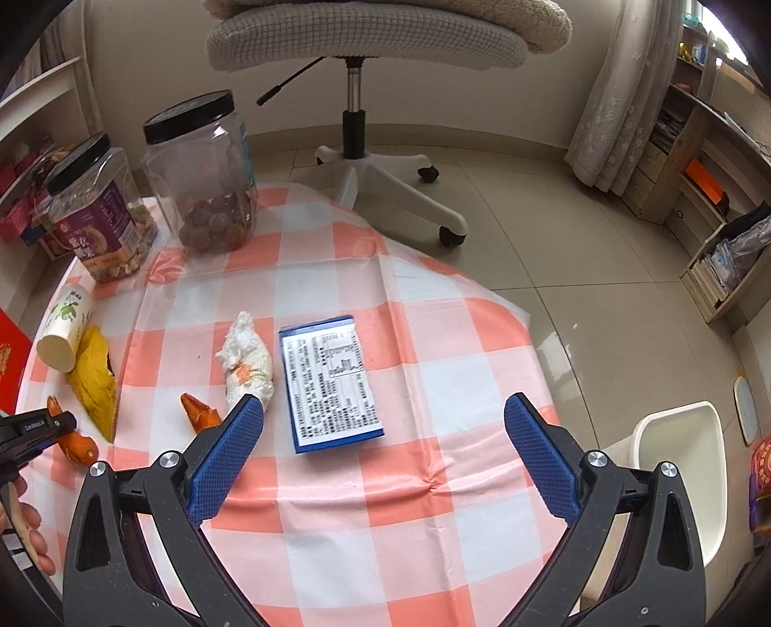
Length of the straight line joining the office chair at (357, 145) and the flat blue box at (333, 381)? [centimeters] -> 57.2
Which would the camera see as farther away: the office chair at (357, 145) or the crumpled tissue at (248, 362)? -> office chair
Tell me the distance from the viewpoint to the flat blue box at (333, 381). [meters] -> 0.191
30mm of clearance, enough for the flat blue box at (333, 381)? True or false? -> False
